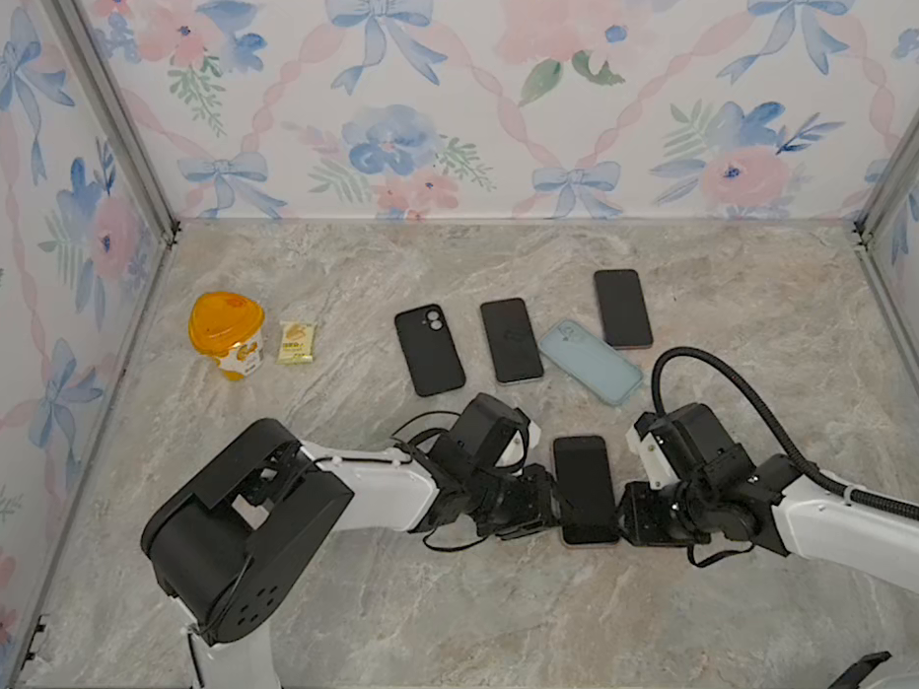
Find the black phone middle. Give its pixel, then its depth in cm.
(514, 348), 107.0 cm
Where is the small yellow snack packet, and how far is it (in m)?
(297, 338), 1.069 m
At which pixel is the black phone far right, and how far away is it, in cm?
(625, 323), 109.7 cm
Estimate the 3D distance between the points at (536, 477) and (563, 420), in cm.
18.9
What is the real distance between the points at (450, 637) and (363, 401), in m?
0.33
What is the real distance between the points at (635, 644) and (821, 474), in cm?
32.9
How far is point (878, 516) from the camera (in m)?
0.55
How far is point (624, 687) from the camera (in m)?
0.80
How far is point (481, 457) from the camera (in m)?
0.74
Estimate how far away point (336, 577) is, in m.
0.87
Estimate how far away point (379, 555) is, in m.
0.89
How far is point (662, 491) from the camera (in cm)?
80.0
